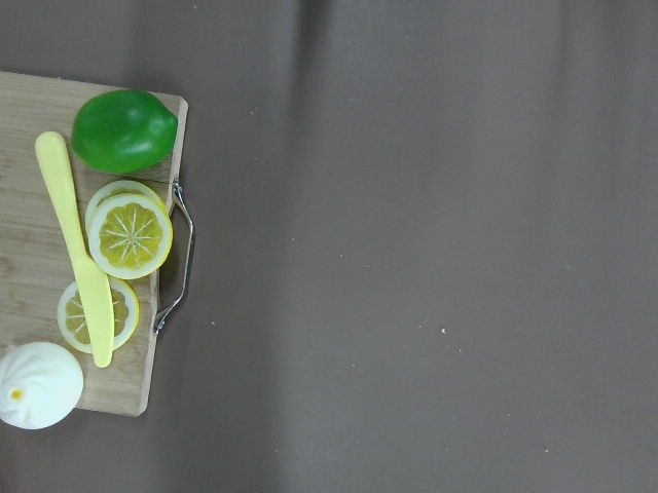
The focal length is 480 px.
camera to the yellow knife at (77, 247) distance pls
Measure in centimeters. The depth is 34 centimeters.
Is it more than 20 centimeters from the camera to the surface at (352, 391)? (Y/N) Y
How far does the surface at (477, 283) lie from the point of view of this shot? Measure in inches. Maybe 14 inches.
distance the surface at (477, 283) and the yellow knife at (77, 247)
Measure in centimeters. Just about 30 centimeters.
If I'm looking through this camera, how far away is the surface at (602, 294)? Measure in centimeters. 37 centimeters from the camera.
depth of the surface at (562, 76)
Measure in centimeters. Depth: 37 centimeters.
